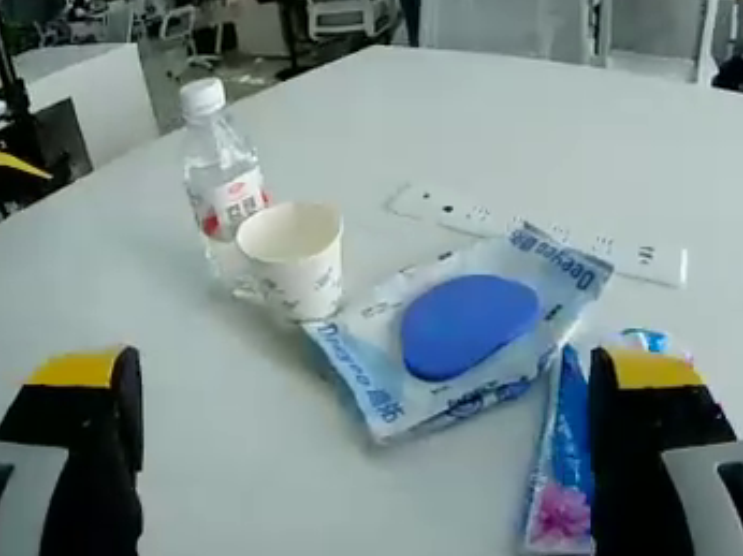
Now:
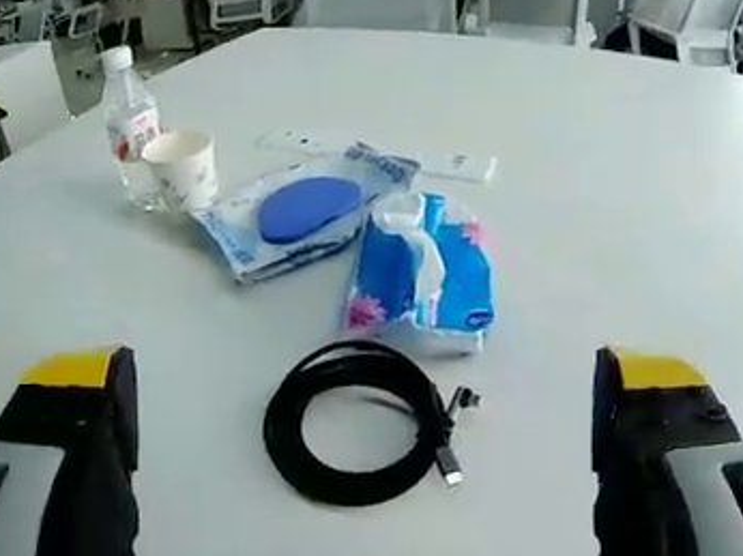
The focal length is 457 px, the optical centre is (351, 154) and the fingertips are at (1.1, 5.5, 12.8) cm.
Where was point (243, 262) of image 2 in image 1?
[386, 416]
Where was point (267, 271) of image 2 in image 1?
[419, 430]
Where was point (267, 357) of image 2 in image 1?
out of view
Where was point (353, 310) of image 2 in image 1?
[545, 505]
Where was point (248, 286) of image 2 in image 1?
[390, 449]
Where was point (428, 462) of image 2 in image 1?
out of view
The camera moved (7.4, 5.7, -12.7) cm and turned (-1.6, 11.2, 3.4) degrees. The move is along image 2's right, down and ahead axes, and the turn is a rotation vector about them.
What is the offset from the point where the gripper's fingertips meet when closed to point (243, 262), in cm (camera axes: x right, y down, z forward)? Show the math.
Same point in image 1: (386, 416)
Lens distortion: too large to triangulate
Estimated depth: about 37.2 cm
Right of the camera: about -9.2 cm
Down from the camera: about 9.3 cm
Offset = (right, down, depth) - fingertips = (-9.2, 9.3, 37.2) - (1.1, 5.5, 12.8) = (-10.3, 3.8, 24.4) cm
Between the fingers? no
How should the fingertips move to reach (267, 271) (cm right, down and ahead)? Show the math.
Same point in image 1: (419, 430)
Lens distortion: too large to triangulate
Estimated depth: about 37.1 cm
Right of the camera: about -7.1 cm
Down from the camera: about 9.9 cm
Offset = (right, down, depth) - fingertips = (-7.1, 9.9, 37.1) - (1.1, 5.5, 12.8) = (-8.2, 4.4, 24.3) cm
Between the fingers? no
